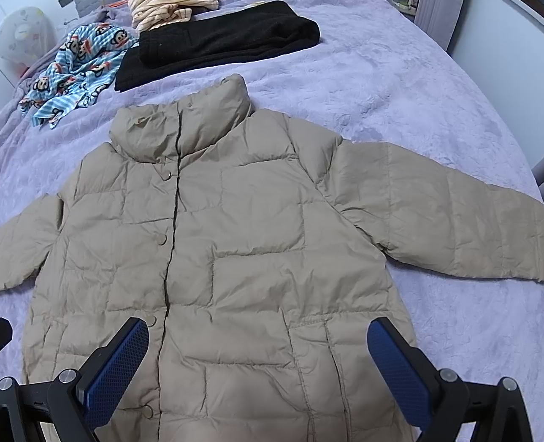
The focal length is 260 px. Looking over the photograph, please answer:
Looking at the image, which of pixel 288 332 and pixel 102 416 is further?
pixel 288 332

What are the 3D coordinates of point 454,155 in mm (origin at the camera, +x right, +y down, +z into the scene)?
(316, -121, 364)

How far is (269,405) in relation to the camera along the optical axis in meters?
0.201

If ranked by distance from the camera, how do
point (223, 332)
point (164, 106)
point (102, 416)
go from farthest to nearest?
1. point (164, 106)
2. point (223, 332)
3. point (102, 416)

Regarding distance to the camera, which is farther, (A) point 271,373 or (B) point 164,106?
(B) point 164,106

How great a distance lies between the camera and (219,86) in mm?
363

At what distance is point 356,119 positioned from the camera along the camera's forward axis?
15.88 inches

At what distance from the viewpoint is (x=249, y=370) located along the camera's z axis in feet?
0.734

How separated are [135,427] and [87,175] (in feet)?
1.293

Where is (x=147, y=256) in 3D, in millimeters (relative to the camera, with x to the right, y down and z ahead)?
(-163, 43, 314)

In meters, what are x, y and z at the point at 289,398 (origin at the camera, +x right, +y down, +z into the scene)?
(0.020, 0.167, 0.207)

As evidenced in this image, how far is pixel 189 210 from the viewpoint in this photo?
0.341m

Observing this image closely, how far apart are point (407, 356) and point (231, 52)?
64.4 cm

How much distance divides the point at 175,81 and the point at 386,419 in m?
0.676

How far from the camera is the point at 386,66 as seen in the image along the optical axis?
1.557 feet

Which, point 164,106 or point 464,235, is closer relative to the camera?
point 464,235

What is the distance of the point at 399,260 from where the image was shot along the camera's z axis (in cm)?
27.9

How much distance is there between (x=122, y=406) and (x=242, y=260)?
0.750ft

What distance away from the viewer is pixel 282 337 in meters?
0.247

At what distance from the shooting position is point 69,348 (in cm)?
24.8

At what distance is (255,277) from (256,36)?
555 mm

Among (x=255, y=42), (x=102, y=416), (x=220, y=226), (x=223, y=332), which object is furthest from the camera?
(x=255, y=42)

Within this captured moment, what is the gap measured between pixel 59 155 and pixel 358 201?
0.630 metres
